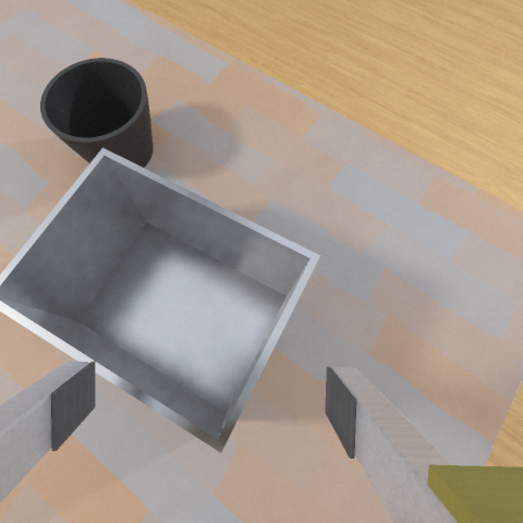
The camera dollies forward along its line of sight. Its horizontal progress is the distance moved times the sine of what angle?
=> 19°.
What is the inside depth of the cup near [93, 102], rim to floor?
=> 0.067 meters.
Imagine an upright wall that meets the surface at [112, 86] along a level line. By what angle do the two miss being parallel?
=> 10°.
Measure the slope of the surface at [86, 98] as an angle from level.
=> 80°.
